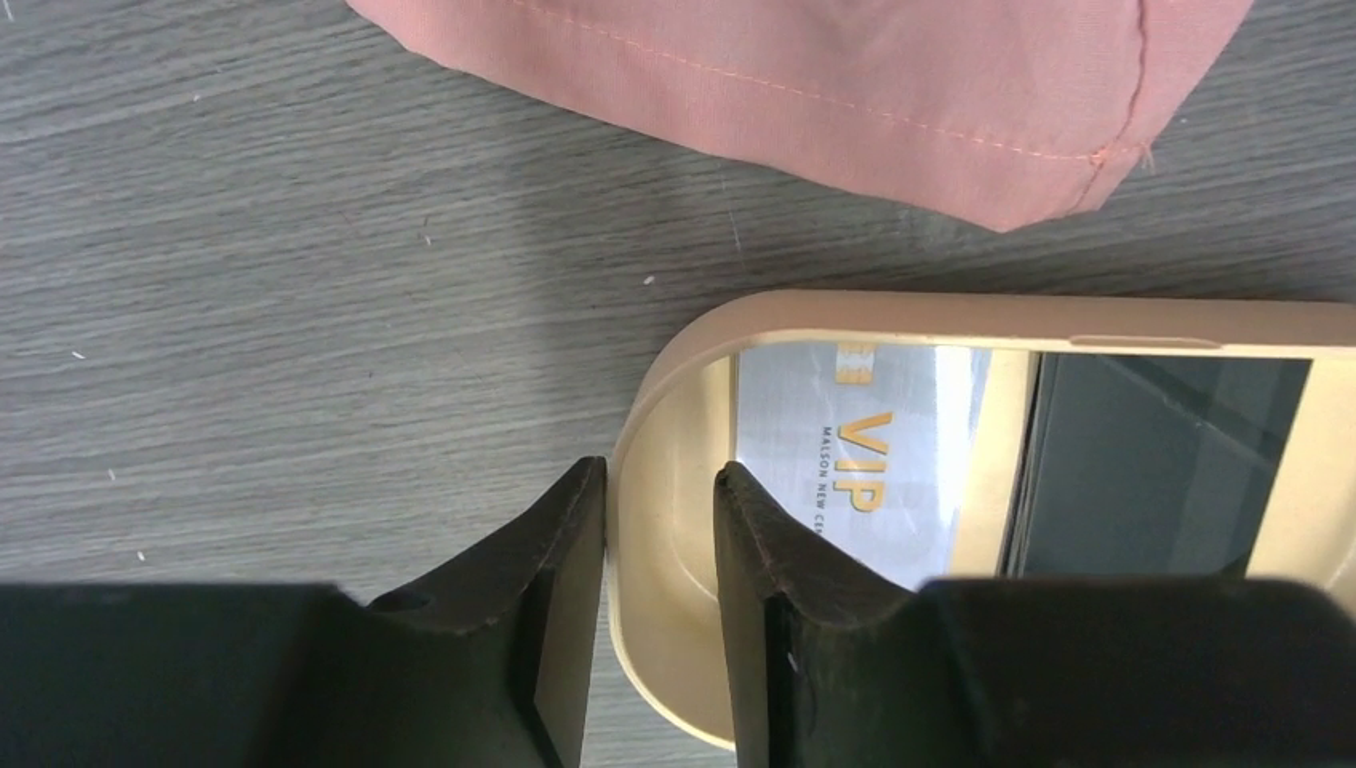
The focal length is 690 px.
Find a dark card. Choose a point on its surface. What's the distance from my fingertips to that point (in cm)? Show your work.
Where the fingertips would meet: pixel (655, 477), depth: about 14.9 cm
Dark card: pixel (1152, 464), depth: about 16.2 cm
Forward = object depth - fingertip depth = 16.2 - 14.9 = 1.3 cm
Right of the fingertips: about 11.7 cm
Down from the fingertips: about -0.1 cm
Total distance = sqrt(forward^2 + right^2 + down^2) = sqrt(1.3^2 + 11.7^2 + (-0.1)^2) = 11.8 cm
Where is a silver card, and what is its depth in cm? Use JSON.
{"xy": [864, 464], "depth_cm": 16.8}
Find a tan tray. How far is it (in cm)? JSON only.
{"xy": [960, 312], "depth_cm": 13.9}
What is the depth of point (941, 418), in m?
0.163
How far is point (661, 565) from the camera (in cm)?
17.5
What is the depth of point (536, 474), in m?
0.184
